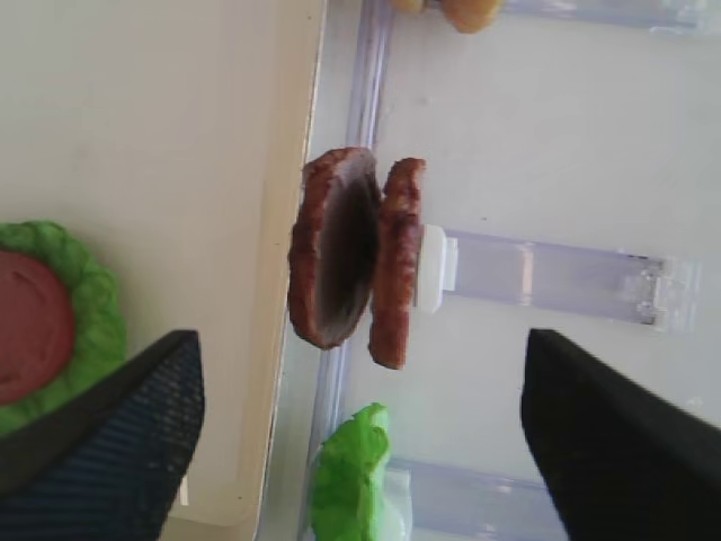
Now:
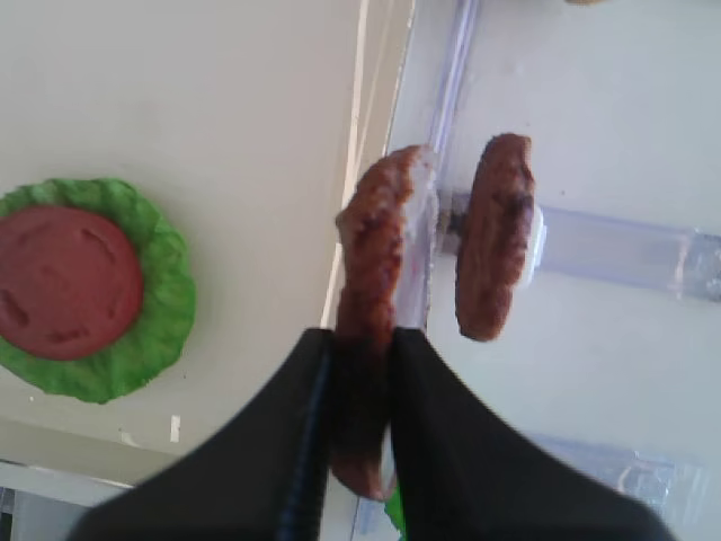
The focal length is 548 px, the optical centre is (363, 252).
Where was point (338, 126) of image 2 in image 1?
[264, 163]
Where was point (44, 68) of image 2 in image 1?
out of view
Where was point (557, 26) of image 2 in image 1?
[465, 58]
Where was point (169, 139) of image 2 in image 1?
[102, 183]
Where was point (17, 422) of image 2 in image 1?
out of view
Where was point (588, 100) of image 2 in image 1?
[501, 127]
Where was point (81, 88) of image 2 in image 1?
[19, 139]
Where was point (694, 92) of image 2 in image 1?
[603, 114]
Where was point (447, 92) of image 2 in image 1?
[366, 126]
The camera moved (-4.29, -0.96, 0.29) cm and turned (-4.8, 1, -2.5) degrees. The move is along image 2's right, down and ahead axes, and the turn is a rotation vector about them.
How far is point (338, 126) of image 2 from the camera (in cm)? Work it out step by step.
Match in image 1: (264, 163)
Lens distortion: small
With the camera's turn undone = (264, 163) rotated by (4.8, -1, 2.5) degrees = (257, 110)
Parallax in x = 257 - 338 = -81 px
Pixels from centre = 257 - 363 = -106 px
Depth = (focal length · move right - pixels from centre · move ahead) / parallax = (548 · (-4.29) - (-106) · 0.29) / (-81) = (-2350.92 - (-30.74)) / (-81) = -2320.18 / (-81) = 28.6 cm
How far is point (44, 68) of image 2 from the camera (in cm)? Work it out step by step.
Match in image 1: out of view, so can't triangulate
Depth ≈ 29.2 cm
